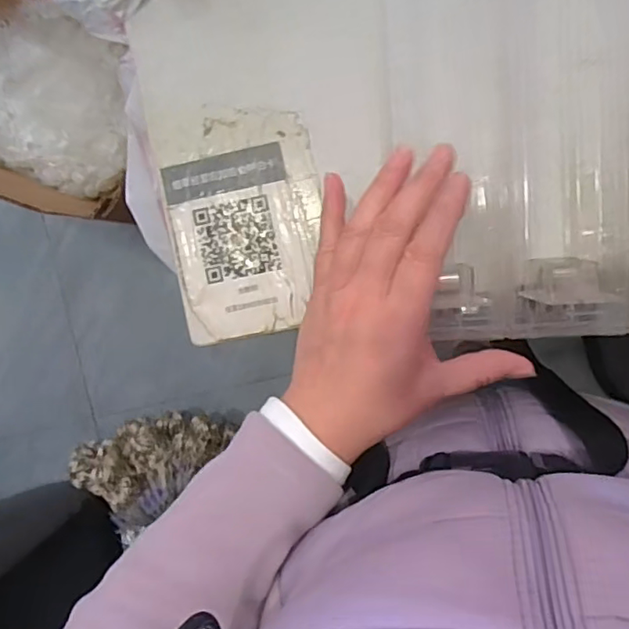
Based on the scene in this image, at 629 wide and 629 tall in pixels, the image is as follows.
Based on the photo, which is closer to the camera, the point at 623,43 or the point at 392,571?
the point at 392,571

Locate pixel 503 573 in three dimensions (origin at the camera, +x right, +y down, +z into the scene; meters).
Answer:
(0.071, 0.098, 0.213)

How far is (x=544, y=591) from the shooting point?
207mm

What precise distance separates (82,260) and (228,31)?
39.19 inches

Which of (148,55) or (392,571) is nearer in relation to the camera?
(392,571)

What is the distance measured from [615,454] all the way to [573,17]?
25.3cm

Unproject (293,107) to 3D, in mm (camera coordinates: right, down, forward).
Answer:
(-13, -127, 348)

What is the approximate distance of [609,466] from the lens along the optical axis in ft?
1.02

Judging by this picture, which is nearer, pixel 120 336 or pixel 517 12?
pixel 517 12

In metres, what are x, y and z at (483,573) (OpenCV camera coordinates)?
(0.064, 0.098, 0.215)

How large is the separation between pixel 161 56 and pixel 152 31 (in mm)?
15

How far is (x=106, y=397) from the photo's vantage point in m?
1.27

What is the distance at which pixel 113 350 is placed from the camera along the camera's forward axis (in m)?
1.26

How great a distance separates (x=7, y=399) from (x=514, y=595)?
128.7cm

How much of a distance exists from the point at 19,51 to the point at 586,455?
0.77m

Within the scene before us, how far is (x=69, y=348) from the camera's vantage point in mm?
1250

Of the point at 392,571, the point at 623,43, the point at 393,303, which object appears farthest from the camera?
the point at 623,43

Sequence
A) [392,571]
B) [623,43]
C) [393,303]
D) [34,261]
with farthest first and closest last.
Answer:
1. [34,261]
2. [623,43]
3. [393,303]
4. [392,571]

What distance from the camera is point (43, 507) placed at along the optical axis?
48.11 inches

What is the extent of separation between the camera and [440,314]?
1.137ft

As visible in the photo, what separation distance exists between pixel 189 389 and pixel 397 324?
1.07 m

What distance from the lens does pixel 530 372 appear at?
11.76 inches

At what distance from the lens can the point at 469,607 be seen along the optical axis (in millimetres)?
205
